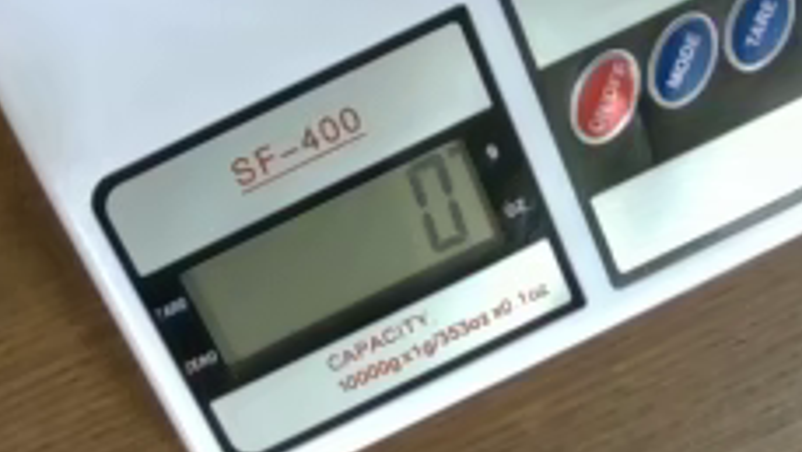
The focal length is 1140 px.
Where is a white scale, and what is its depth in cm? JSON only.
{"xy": [460, 19], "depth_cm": 18.2}
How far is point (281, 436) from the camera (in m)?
0.197
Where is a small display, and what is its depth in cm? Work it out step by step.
Pixel: (404, 222)
Edges: (201, 317), (480, 193)
Size in the image = √((480 - 201)² + (317 - 193)²) = 305 px
Real size ≈ 5.1 cm
Distance from the camera = focal length · real size / size in the image = 1140 · 5.1 / 305 = 19.1 cm
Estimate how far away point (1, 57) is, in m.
0.175
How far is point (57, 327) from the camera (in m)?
0.207
